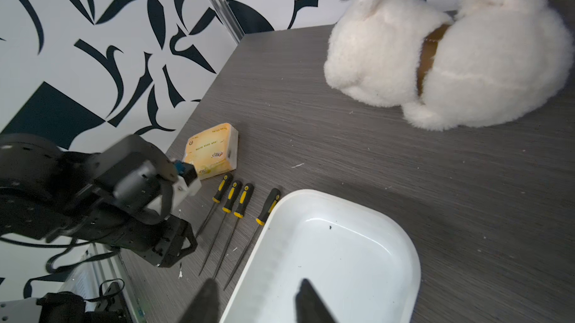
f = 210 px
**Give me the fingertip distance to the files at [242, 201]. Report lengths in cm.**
~30.0 cm

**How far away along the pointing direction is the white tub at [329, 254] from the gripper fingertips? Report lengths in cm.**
~14.3 cm

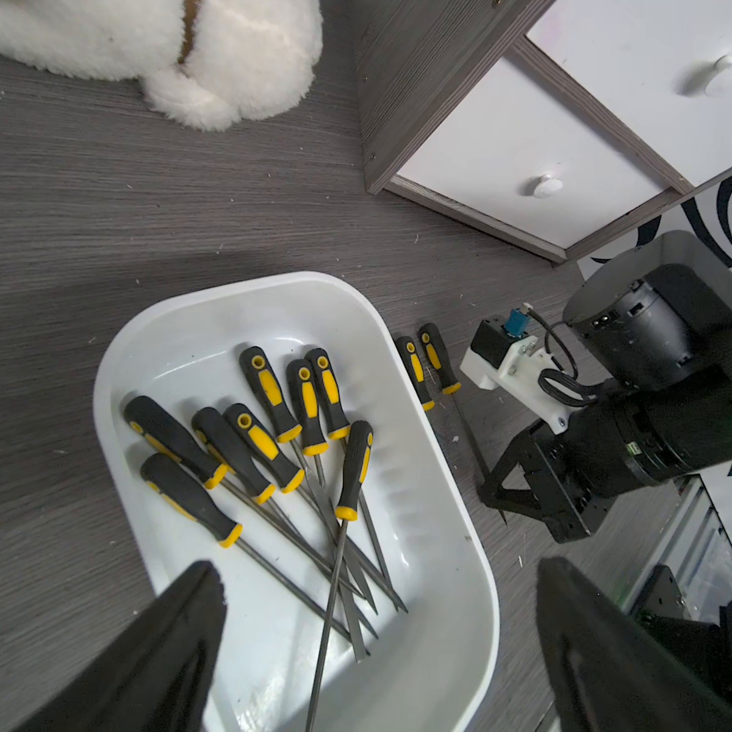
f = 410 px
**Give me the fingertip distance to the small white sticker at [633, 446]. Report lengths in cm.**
~20.7 cm

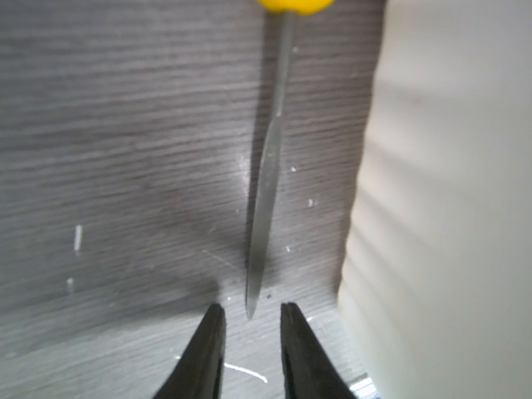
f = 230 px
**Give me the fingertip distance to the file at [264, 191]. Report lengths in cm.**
~5.3 cm

